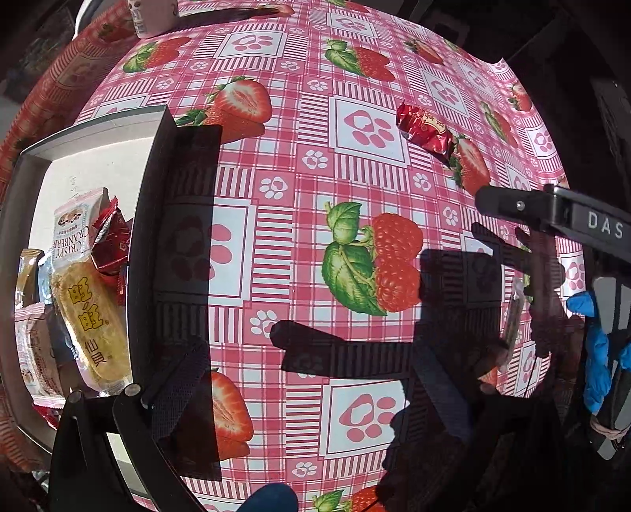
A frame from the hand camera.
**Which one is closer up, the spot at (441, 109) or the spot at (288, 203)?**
spot at (288, 203)

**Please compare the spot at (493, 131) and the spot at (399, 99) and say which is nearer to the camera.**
spot at (399, 99)

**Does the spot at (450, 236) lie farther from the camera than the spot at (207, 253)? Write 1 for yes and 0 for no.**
1

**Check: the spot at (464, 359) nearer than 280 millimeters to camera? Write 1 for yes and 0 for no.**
1

